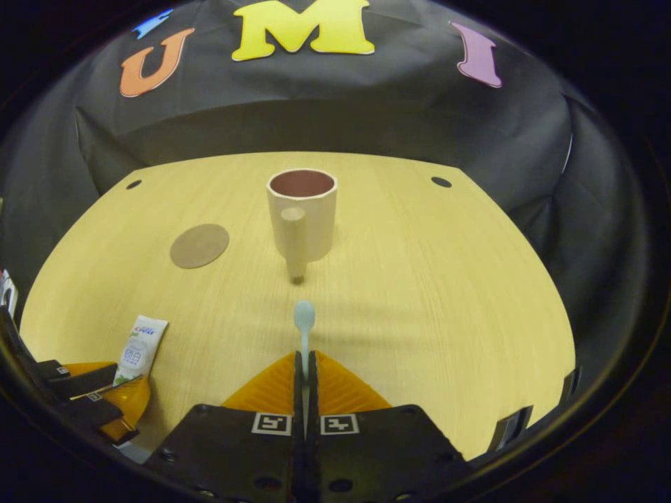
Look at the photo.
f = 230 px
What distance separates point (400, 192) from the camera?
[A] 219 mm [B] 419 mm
B
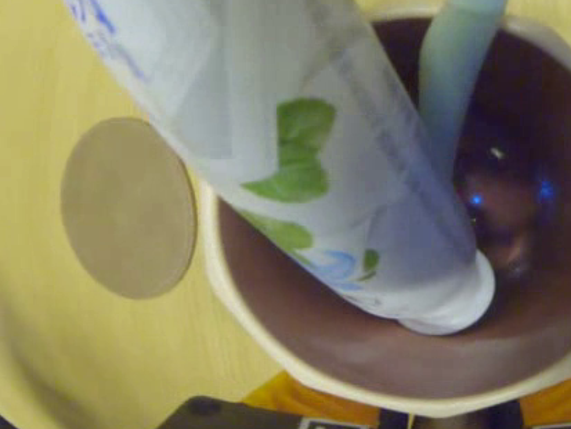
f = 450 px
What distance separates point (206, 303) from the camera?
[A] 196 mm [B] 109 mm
A
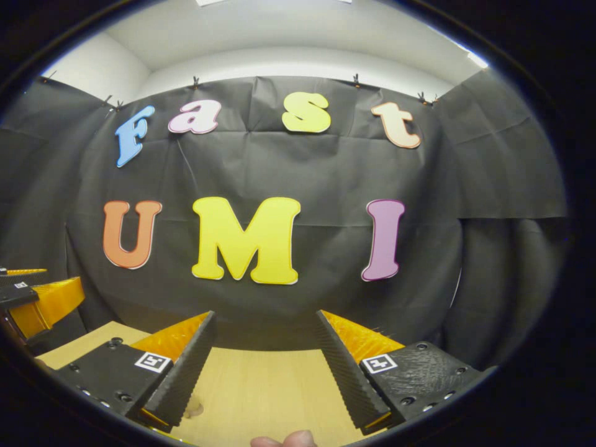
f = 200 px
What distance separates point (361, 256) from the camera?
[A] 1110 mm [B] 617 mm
B
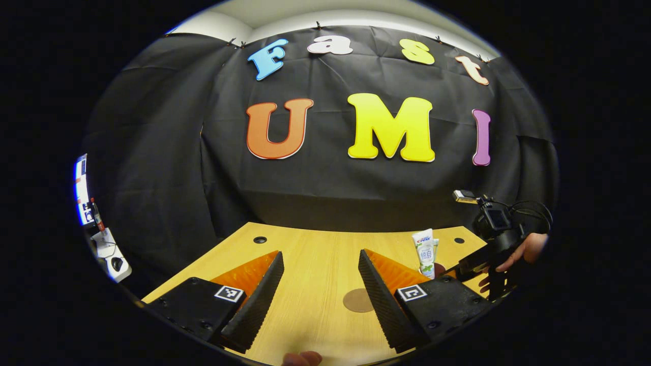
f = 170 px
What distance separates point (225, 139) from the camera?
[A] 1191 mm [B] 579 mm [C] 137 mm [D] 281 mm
B
